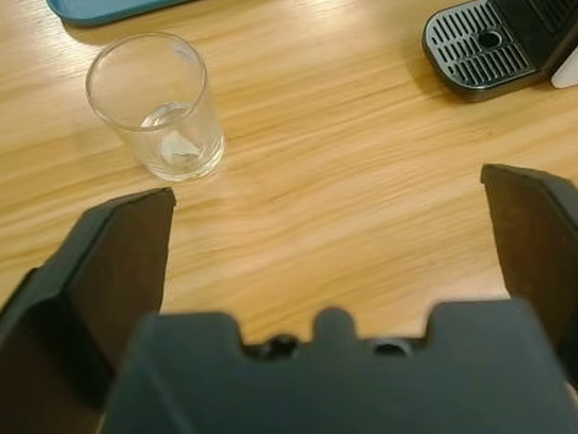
The drip tray at <476, 47> is at a depth of 34.6 centimeters.
Point <445, 187> is at a depth of 33.2 centimeters.
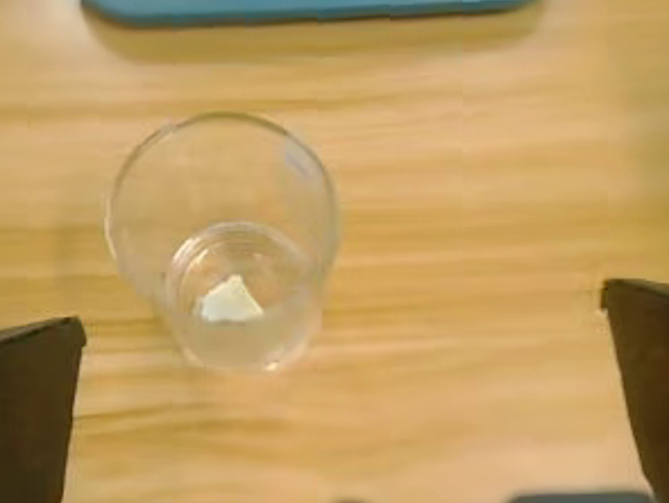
Point <599, 374> is at a depth of 28.8 centimeters.
Point <624, 268> is at a depth of 30.8 centimeters.
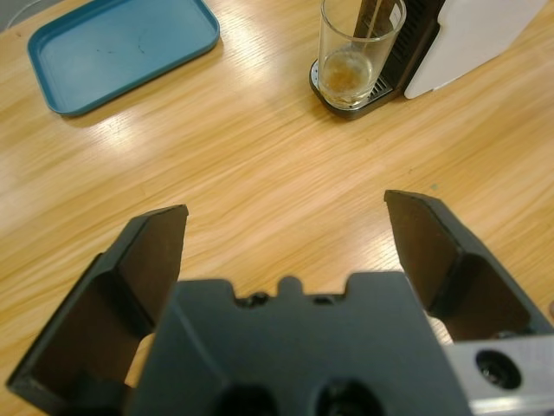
Point <184, 126> is at a depth of 31.2 centimeters.
The blue tray at <122, 48> is at a depth of 33.8 centimeters.
